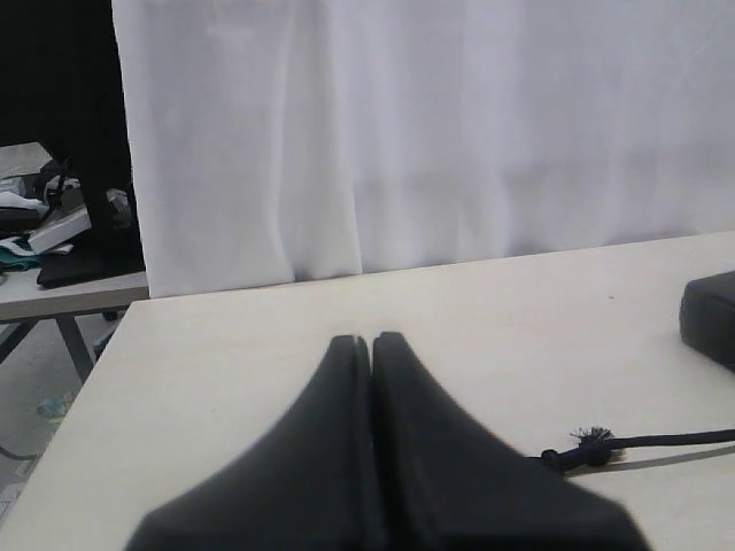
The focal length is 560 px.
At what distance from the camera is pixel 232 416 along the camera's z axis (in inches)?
18.57

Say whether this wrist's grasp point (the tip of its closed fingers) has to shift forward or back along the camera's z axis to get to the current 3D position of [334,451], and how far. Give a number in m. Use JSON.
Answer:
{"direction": "back", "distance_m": 0.048}

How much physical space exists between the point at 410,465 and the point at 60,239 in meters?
0.884

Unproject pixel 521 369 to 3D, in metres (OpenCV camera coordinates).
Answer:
(0.139, 0.106, 0.503)

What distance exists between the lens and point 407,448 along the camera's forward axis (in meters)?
0.072

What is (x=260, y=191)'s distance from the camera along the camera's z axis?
2.179 feet

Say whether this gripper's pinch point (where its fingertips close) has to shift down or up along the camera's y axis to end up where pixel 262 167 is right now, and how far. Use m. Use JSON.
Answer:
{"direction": "up", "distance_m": 0.128}

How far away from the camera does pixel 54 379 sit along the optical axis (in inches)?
54.93

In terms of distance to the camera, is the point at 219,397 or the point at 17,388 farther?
the point at 17,388

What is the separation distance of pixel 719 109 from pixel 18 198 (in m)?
1.088

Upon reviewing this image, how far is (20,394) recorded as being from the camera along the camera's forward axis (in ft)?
4.455

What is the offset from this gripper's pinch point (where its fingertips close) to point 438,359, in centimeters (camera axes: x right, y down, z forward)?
(6.6, 7.1, 40.7)

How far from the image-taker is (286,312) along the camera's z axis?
0.637 metres

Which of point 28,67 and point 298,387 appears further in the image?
point 28,67

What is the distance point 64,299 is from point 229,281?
0.696 ft

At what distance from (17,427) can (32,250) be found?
60.8cm

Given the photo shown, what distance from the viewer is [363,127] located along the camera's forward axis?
2.139ft

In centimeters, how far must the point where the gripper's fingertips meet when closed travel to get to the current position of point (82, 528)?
35.1

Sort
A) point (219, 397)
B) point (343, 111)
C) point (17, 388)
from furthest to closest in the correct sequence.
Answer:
point (17, 388) → point (343, 111) → point (219, 397)

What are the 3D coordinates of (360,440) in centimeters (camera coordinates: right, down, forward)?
(-0.1, 2.5, 7.6)

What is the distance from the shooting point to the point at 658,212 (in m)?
0.740

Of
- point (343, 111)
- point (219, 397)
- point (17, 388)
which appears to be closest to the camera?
point (219, 397)

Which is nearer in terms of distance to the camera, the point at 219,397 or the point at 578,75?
the point at 219,397

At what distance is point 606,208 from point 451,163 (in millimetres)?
217

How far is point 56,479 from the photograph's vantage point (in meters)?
0.419

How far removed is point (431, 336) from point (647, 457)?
0.726 feet

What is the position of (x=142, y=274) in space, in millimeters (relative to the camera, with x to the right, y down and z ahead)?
(-296, 34, 756)
